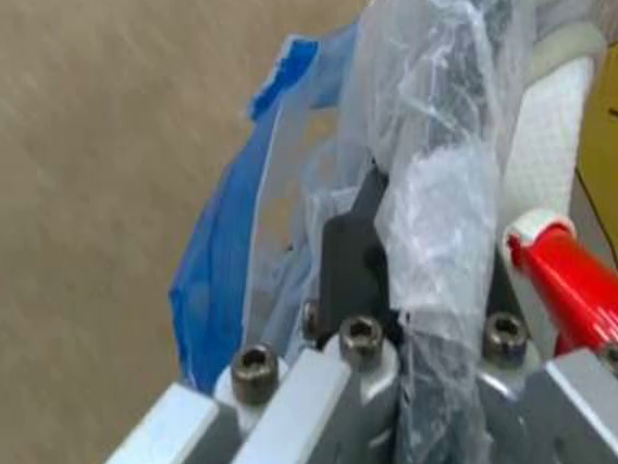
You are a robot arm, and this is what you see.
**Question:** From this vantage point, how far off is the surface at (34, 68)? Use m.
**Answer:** 0.445 m

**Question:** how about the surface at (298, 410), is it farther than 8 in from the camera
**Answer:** no

